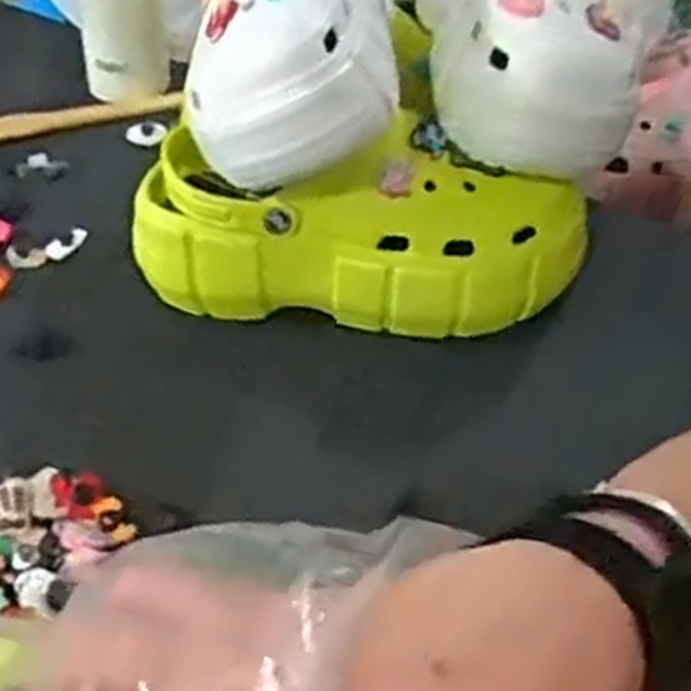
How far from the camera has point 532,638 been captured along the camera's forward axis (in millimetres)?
287

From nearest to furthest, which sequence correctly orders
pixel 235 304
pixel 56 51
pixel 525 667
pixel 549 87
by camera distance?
pixel 525 667 < pixel 549 87 < pixel 235 304 < pixel 56 51

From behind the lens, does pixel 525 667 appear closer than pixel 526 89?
Yes

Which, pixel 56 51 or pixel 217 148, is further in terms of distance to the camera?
pixel 56 51

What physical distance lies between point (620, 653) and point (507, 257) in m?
0.355

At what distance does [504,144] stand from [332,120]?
0.335 feet

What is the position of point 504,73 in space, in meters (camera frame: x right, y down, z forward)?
(0.082, -0.141, 0.576)

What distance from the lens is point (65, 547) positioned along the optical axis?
51.2 centimetres

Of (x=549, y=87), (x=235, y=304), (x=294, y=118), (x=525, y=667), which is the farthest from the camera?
(x=235, y=304)

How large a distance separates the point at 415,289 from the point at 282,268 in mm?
77

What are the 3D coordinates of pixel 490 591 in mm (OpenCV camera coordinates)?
(38, 64, 293)

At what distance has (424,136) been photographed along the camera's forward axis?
0.632 meters

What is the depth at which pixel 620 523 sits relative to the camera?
12.84 inches

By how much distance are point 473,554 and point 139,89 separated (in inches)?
25.81

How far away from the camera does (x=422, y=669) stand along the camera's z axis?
27.3 cm

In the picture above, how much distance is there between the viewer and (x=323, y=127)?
53.3 cm

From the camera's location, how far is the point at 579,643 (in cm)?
28.9

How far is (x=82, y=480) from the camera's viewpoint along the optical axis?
0.545 metres

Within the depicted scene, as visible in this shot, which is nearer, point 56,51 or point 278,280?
point 278,280

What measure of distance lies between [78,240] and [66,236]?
0.48 inches

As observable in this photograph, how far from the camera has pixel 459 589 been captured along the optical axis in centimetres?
29.0

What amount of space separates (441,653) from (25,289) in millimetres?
494

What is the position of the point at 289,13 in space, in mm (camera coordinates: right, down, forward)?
(-28, -163, 538)
